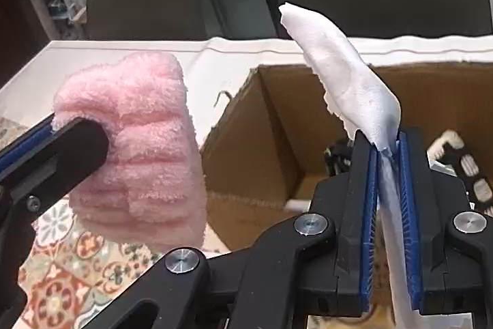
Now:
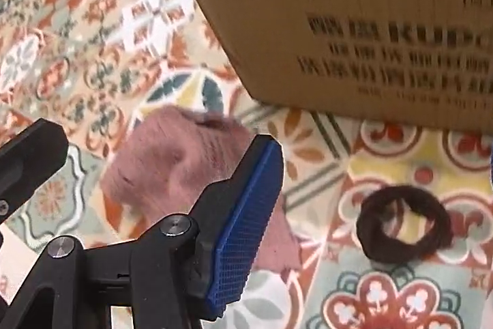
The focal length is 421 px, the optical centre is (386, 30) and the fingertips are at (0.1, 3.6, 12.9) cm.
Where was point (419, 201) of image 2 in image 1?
out of view
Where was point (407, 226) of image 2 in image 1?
out of view
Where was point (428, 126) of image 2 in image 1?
[381, 303]
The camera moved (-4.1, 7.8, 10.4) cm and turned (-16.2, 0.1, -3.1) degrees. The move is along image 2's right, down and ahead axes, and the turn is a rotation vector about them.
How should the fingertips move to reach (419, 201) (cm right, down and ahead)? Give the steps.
Match in image 1: out of view, so can't triangulate
Estimated depth ≈ 21.2 cm
Right of the camera ≈ 1.8 cm
Down from the camera ≈ 9.1 cm
Offset = (right, down, depth) - fingertips = (1.8, 9.1, 21.2) - (0.1, 3.6, 12.9) = (1.7, 5.5, 8.3) cm
Between the fingers? no
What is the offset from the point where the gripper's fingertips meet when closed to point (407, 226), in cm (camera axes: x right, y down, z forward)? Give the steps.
Match in image 1: out of view, so can't triangulate
Estimated depth ≈ 21.4 cm
Right of the camera ≈ 1.1 cm
Down from the camera ≈ 10.8 cm
Offset = (right, down, depth) - fingertips = (1.1, 10.8, 21.4) - (0.1, 3.6, 12.9) = (1.0, 7.2, 8.5) cm
Between the fingers? no
